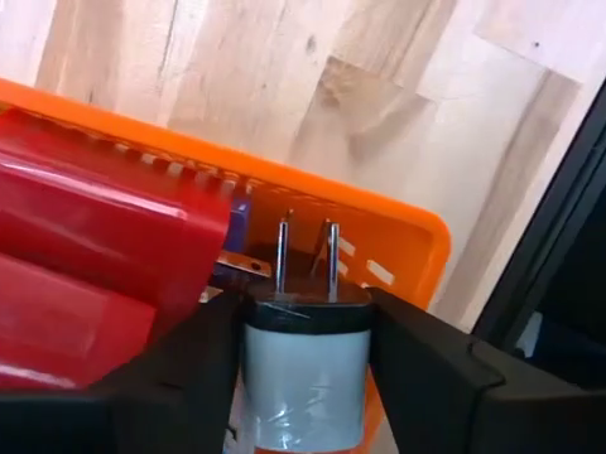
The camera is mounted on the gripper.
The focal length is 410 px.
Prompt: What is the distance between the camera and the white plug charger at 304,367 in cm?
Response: 8.3 centimeters

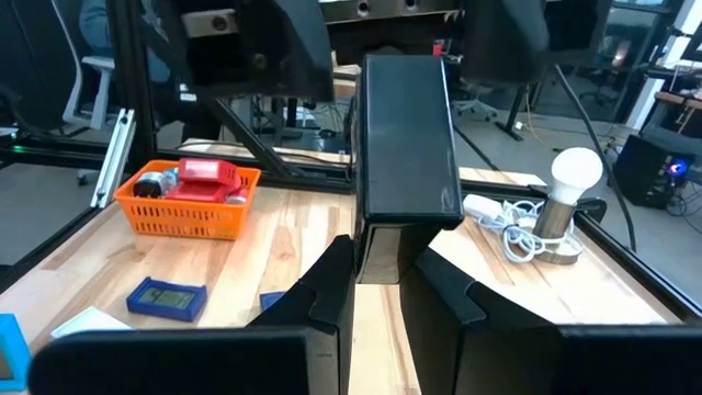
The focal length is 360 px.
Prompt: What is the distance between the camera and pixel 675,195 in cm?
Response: 276.1 centimeters

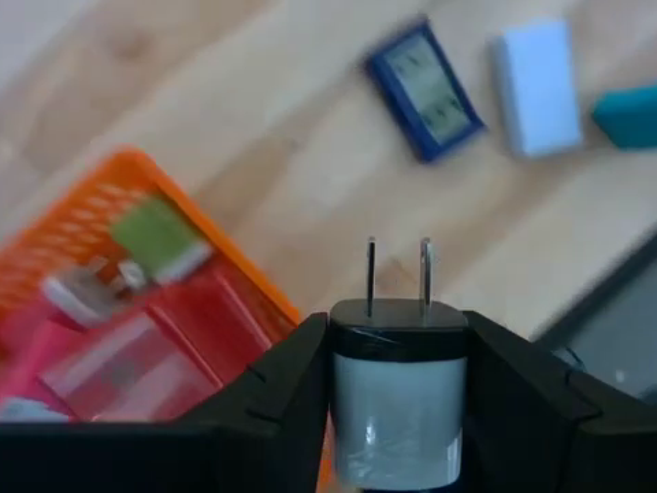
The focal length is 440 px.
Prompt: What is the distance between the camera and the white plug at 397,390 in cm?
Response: 8.4 centimeters

